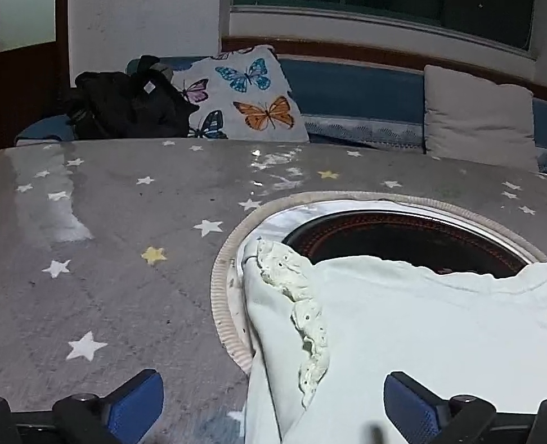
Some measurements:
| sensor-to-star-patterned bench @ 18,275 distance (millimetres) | 278 |
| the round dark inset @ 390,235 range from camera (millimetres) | 376 |
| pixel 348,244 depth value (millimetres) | 356 |
